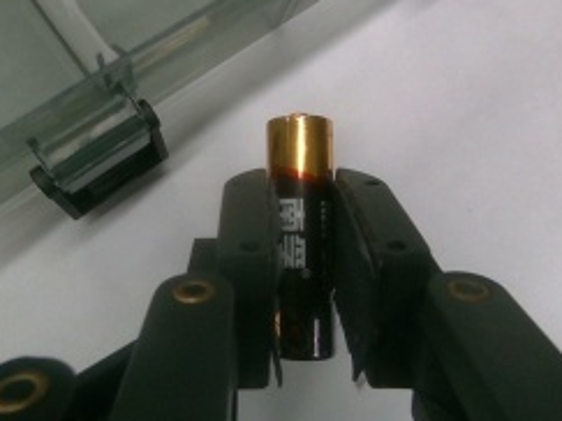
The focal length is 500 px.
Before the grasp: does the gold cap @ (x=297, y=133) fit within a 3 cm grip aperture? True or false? True
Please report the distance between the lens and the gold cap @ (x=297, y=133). 9.4 cm
